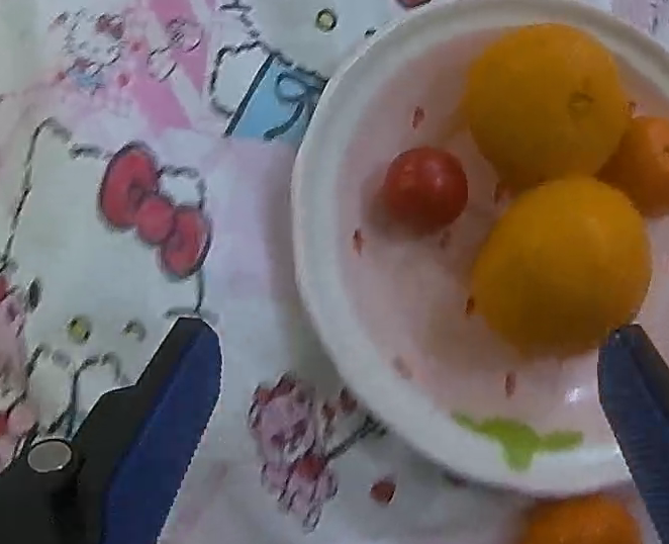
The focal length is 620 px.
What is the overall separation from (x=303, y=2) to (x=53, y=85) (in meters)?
0.108

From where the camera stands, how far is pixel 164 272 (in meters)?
0.200

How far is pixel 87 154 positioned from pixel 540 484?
0.611ft

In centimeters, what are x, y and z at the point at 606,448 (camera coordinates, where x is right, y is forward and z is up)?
(9.5, 20.3, -6.7)

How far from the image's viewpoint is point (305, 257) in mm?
204

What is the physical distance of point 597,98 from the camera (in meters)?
0.197

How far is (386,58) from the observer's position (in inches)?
8.84

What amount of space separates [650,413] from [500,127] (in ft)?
0.463

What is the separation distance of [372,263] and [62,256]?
10.8 centimetres

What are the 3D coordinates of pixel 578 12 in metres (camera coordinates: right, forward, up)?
(0.103, 0.234, 0.109)

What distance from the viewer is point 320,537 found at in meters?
0.204

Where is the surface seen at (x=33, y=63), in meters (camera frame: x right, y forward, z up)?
(-0.113, 0.202, 0.071)

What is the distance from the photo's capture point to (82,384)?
0.622 ft

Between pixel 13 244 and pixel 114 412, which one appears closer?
pixel 114 412

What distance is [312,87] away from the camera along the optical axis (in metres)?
0.235

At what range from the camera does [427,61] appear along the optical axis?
0.232 meters

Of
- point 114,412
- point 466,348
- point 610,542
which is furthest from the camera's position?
point 466,348

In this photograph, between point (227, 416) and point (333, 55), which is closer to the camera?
point (227, 416)

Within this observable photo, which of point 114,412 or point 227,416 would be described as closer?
point 114,412

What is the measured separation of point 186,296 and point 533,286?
0.111m

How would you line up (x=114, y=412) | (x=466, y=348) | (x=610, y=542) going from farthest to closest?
(x=466, y=348) → (x=610, y=542) → (x=114, y=412)

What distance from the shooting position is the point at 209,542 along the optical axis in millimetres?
194

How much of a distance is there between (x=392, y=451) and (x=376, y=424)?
0.012 m
